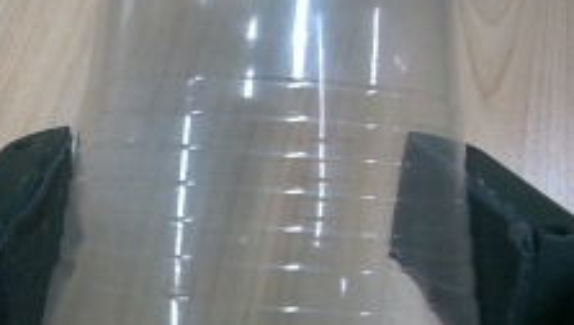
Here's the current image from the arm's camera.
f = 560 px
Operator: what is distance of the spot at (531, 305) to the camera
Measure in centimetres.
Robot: Looks like 7.9 cm.
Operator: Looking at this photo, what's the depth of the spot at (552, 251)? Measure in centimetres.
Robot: About 7.7 cm.
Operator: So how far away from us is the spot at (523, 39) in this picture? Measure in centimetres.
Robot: 21.0 cm from the camera.
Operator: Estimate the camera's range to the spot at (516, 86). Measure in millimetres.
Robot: It's 202 mm away.
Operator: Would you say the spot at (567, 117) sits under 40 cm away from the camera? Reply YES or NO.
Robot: YES
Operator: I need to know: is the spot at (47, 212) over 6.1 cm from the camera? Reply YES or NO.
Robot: YES
